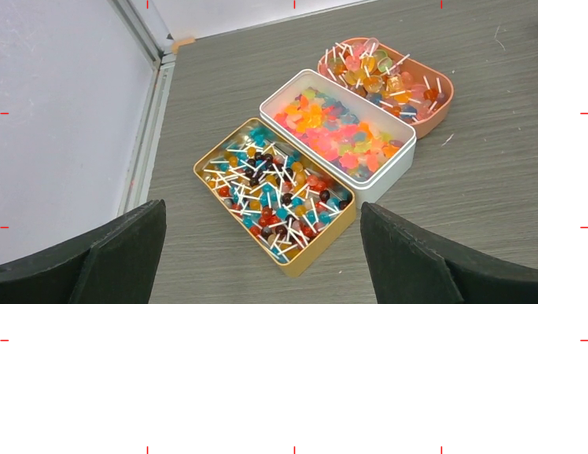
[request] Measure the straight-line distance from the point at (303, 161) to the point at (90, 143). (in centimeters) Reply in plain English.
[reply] Between the point at (303, 161) and the point at (90, 143), the distance is 33.5cm.
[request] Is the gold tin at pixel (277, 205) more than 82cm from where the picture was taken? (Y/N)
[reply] N
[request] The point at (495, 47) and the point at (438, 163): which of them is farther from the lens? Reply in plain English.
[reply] Between the point at (438, 163) and the point at (495, 47), the one that lies farther from the camera is the point at (495, 47).
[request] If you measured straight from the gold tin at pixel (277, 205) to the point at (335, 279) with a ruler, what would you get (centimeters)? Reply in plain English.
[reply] The segment joining the gold tin at pixel (277, 205) and the point at (335, 279) has a length of 11.3cm.
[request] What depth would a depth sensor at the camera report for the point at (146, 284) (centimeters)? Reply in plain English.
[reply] Along the camera's viewing axis, the point at (146, 284) is 12.3cm out.
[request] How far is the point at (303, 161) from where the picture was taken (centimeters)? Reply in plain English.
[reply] The depth of the point at (303, 161) is 44.6cm.
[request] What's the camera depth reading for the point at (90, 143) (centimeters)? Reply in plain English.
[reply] In this image, the depth of the point at (90, 143) is roughly 52.7cm.
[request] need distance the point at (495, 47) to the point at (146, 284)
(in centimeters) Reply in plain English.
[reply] A straight line from the point at (495, 47) to the point at (146, 284) would be 57.4cm long.
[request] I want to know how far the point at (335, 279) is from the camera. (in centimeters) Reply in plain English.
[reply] The camera's distance to the point at (335, 279) comes out to 37.2cm.
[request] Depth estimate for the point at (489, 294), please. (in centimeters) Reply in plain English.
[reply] In camera coordinates, the point at (489, 294) has a depth of 6.3cm.
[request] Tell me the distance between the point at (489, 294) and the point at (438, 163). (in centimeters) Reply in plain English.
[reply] As the crow flies, the point at (489, 294) to the point at (438, 163) is 39.6cm.
